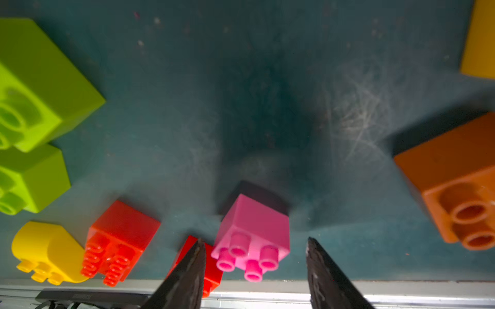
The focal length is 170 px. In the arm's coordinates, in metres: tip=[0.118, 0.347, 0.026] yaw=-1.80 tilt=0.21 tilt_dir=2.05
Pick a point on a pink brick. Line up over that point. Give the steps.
Pink brick: pixel (251, 230)
Where the gripper would land: (250, 251)
Offset right in the picture ≈ 0.001 m
Offset up in the picture ≈ 0.023 m
Picture right, in the arm's axes = (cos(yaw), sin(yaw)) = (cos(-1.80), sin(-1.80)) = (-0.227, -0.974)
Picture up, in the arm's axes = (-sin(yaw), cos(yaw)) = (0.974, -0.227)
Move = offset right * picture right + offset up * picture up = 0.001 * (-0.227, -0.974) + 0.023 * (0.974, -0.227) = (0.022, -0.006) m
Target = tip + move = (0.118, 0.347) + (0.022, -0.006) = (0.140, 0.341) m
Distance to move = sqrt(0.022^2 + (-0.006)^2) = 0.023 m
Lined up before the move (within 0.02 m)? 0.023 >= 0.02, so no
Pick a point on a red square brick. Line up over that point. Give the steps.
Red square brick: pixel (213, 279)
Where the gripper would land: (250, 251)
Offset right in the picture ≈ -0.023 m
Offset up in the picture ≈ -0.030 m
Picture right, in the arm's axes = (cos(yaw), sin(yaw)) = (cos(-1.80), sin(-1.80)) = (-0.227, -0.974)
Picture up, in the arm's axes = (-sin(yaw), cos(yaw)) = (0.974, -0.227)
Move = offset right * picture right + offset up * picture up = -0.023 * (-0.227, -0.974) + (-0.030) * (0.974, -0.227) = (-0.024, 0.029) m
Target = tip + move = (0.118, 0.347) + (-0.024, 0.029) = (0.094, 0.376) m
Distance to move = sqrt((-0.024)^2 + 0.029^2) = 0.038 m
Lined up before the move (within 0.02 m)? 0.038 >= 0.02, so no
